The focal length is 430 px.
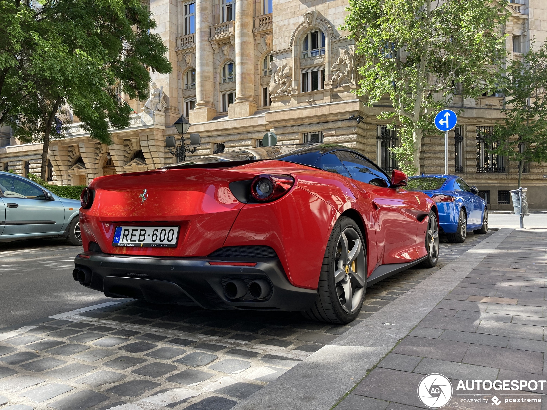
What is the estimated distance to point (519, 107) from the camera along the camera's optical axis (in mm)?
28688

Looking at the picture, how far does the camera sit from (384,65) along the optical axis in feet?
66.4

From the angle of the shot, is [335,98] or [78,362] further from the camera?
[335,98]

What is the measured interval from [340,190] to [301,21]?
1000 inches

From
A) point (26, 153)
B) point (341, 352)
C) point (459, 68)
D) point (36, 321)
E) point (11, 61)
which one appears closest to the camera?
point (341, 352)

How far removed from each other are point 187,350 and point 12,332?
145cm

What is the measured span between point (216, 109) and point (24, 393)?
31281mm

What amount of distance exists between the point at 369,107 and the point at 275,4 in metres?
9.48

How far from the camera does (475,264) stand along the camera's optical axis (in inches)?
229

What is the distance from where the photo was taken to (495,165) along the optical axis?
28.6 meters

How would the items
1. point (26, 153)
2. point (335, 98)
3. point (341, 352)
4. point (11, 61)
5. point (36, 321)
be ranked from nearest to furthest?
point (341, 352) < point (36, 321) < point (11, 61) < point (335, 98) < point (26, 153)

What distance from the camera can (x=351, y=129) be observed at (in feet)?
77.5

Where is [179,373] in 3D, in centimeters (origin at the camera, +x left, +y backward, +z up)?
(51, -233, -91)

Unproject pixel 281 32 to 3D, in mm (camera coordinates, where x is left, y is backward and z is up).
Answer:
(-516, -26938, 10740)

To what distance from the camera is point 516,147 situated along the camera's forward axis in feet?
93.2

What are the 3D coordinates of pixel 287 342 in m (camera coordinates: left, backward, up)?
(-0.09, -2.85, -0.91)

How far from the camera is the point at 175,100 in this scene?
33.3 m

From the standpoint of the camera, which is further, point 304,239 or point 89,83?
point 89,83

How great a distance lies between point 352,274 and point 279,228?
0.98 metres

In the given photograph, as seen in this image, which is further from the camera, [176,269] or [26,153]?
[26,153]

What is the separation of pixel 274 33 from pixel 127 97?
52.9 ft

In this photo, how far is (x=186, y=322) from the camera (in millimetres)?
3369

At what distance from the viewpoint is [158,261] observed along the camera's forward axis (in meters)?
2.75
